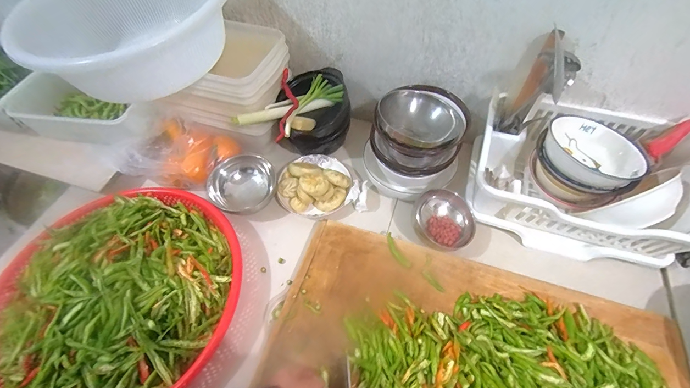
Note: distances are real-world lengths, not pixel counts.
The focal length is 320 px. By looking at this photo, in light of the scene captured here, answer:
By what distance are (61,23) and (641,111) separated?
53.07 inches

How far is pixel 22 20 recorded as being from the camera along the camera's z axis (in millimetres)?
758

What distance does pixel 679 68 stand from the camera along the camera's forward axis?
0.595m

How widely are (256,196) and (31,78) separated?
669 millimetres

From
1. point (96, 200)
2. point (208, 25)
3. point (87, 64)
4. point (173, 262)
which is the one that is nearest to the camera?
point (87, 64)

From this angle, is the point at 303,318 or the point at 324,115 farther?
the point at 324,115

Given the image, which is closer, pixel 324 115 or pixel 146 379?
pixel 146 379

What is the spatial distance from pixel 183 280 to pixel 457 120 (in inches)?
24.49

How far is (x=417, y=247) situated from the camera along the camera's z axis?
0.682 m

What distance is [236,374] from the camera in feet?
1.929

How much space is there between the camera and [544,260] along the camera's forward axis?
789mm

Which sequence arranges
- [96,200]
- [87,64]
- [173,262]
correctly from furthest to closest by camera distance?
[96,200] → [173,262] → [87,64]

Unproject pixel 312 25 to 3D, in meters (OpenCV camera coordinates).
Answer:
(-0.076, -0.390, 0.745)

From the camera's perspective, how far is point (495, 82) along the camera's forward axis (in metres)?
0.714

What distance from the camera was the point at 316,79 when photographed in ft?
2.533

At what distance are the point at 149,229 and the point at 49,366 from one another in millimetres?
265

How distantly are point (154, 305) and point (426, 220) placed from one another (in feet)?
1.829

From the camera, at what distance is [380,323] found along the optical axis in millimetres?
585

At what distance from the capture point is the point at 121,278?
588mm

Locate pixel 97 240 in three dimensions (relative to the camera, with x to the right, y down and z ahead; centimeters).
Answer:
(-49.5, 9.3, 64.3)

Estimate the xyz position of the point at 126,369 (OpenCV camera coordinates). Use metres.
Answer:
(-0.369, 0.295, 0.542)

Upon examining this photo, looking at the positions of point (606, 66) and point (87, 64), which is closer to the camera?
point (87, 64)

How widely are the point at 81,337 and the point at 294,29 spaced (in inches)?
29.59
